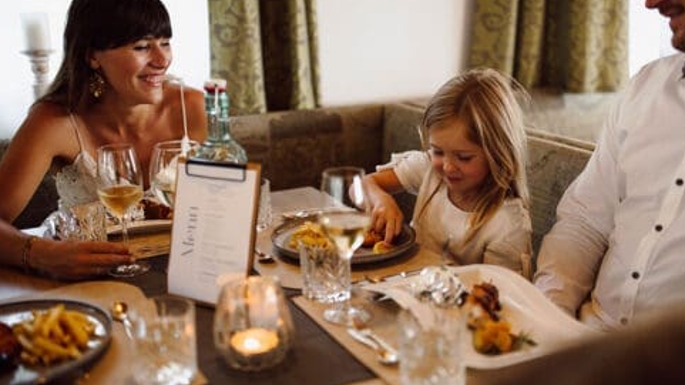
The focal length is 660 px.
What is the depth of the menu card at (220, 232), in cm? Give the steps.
Endpoints: (221, 162), (207, 304)
Real size ≈ 26.5 cm
Size in the image = √((221 − 207)² + (304 − 162)²) = 143 px
Depth = focal length × real size / size in the image = 660 × 26.5 / 143 = 122.3 cm
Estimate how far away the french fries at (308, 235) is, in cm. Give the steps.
Endpoints: (290, 244), (331, 243)
Real size ≈ 9.5 cm
Size in the image = √((331 − 290)² + (244 − 243)²) = 41 px
Depth = focal length × real size / size in the image = 660 × 9.5 / 41 = 152.9 cm
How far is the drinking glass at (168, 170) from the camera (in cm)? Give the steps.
Endpoints: (191, 140), (164, 205)
Real size ≈ 16.7 cm
Size in the image = √((191 − 164)² + (205 − 140)²) = 70 px
Depth = focal length × real size / size in the image = 660 × 16.7 / 70 = 157.5 cm
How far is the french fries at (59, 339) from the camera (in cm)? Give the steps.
Endpoints: (18, 345), (94, 324)
Real size ≈ 12.5 cm
Size in the image = √((94 − 18)² + (345 − 324)²) = 79 px
Depth = focal length × real size / size in the image = 660 × 12.5 / 79 = 104.4 cm
